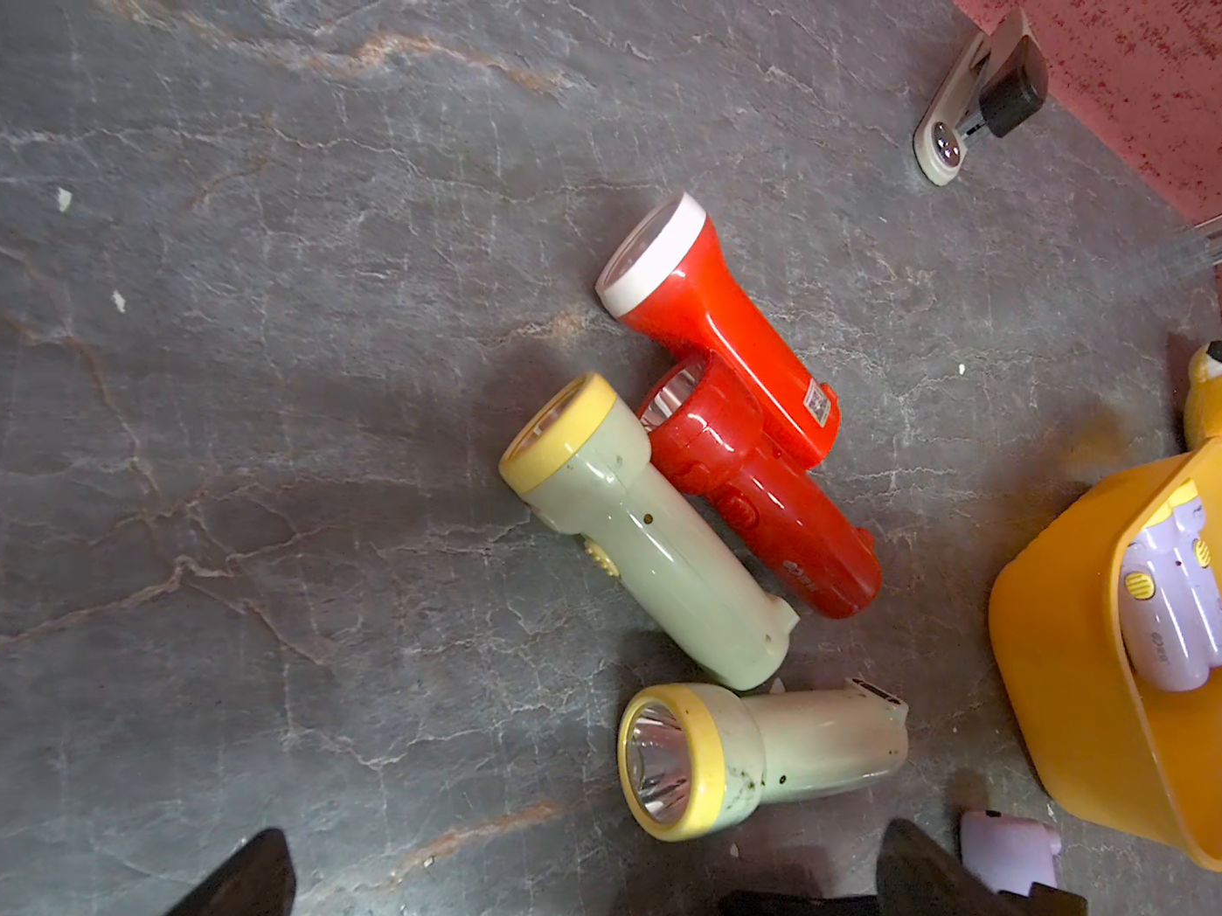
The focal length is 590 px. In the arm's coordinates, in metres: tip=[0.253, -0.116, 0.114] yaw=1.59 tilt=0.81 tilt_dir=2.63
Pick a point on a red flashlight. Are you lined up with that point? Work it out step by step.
Red flashlight: pixel (723, 461)
Where the gripper would land if it went straight down: (429, 757)
Error right in the image ≈ 0.091 m
Error up in the image ≈ 0.093 m
Image right, in the arm's axes = (cos(yaw), sin(yaw)) = (cos(1.59), sin(1.59)) = (-0.019, 1.000)
Image up, in the arm's axes = (-sin(yaw), cos(yaw)) = (-1.000, -0.019)
Move = error right · image right + error up · image up = 0.091 · (-0.019, 1.000) + 0.093 · (-1.000, -0.019) = (-0.095, 0.089) m
New position = tip + move = (0.253, -0.116) + (-0.095, 0.089) = (0.158, -0.027) m
Length of the move = √((-0.095)² + 0.089²) = 0.130 m
Lined up (within 0.02 m)? 0.130 ≥ 0.02, so no
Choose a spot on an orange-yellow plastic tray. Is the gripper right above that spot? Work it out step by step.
Orange-yellow plastic tray: pixel (1154, 762)
Where the gripper would land if it went straight down: (429, 757)
Error right in the image ≈ 0.314 m
Error up in the image ≈ -0.016 m
Image right, in the arm's axes = (cos(yaw), sin(yaw)) = (cos(1.59), sin(1.59)) = (-0.019, 1.000)
Image up, in the arm's axes = (-sin(yaw), cos(yaw)) = (-1.000, -0.019)
Move = error right · image right + error up · image up = 0.314 · (-0.019, 1.000) + (-0.016) · (-1.000, -0.019) = (0.010, 0.314) m
New position = tip + move = (0.253, -0.116) + (0.010, 0.314) = (0.263, 0.198) m
Length of the move = √(0.010² + 0.314²) = 0.314 m
Lined up (within 0.02 m)? 0.314 ≥ 0.02, so no
